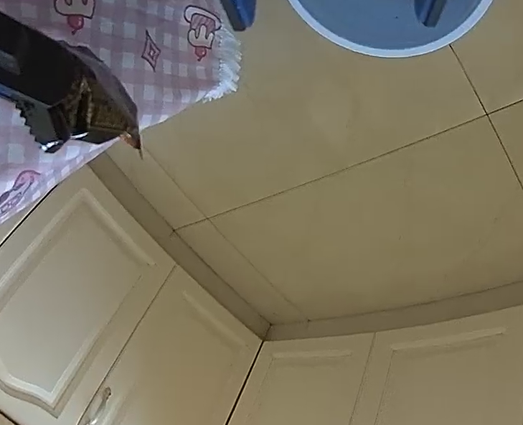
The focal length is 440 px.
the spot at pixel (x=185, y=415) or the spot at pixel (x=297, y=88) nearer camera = The spot at pixel (x=297, y=88)
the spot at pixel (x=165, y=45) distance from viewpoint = 14 in
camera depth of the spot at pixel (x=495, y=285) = 39 in
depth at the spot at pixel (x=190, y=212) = 49 in
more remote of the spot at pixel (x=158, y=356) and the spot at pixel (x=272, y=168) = The spot at pixel (x=158, y=356)
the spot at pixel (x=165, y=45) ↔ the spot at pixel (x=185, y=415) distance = 43 in
